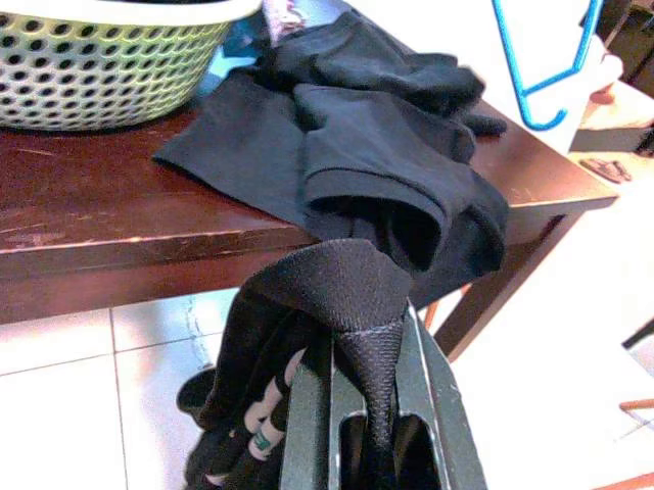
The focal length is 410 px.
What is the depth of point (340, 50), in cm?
38.1
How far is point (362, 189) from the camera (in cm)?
25.1
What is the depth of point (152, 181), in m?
0.27
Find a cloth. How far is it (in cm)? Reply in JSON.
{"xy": [339, 137], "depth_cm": 28.6}
